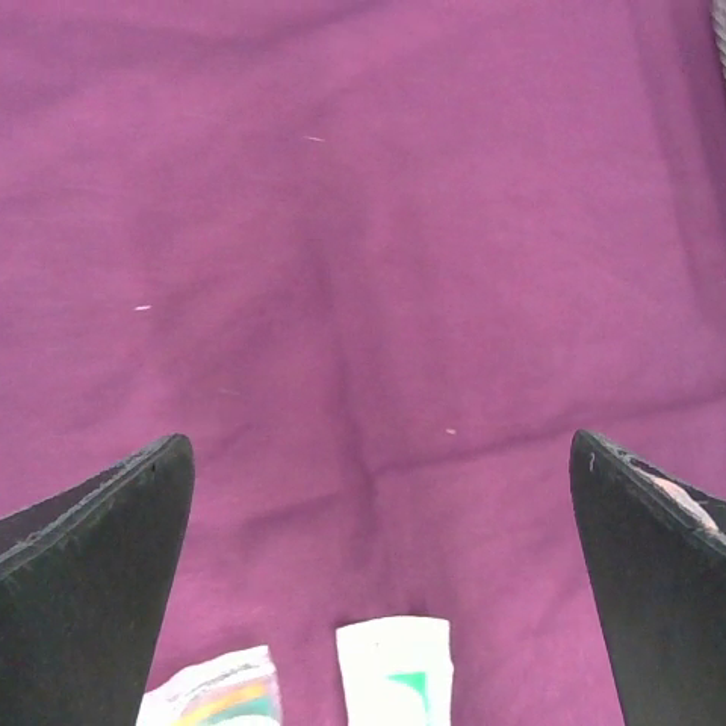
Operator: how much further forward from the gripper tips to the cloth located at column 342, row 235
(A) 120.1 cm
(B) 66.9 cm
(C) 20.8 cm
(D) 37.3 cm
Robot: (C) 20.8 cm
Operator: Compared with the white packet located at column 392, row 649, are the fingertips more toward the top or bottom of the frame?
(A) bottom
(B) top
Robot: (B) top
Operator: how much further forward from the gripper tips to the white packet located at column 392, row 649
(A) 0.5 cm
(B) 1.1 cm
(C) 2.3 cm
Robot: (C) 2.3 cm
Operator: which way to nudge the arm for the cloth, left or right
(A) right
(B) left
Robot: (B) left
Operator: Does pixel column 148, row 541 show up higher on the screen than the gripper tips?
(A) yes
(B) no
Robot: (B) no
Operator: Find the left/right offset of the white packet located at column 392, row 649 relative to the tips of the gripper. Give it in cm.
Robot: right by 0.5 cm
